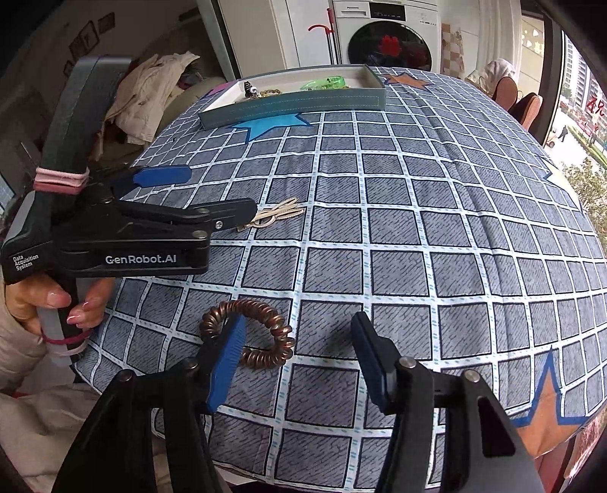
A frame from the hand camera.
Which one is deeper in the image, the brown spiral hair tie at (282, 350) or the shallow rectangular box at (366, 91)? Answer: the shallow rectangular box
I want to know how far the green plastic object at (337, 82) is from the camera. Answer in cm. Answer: about 28.1 cm
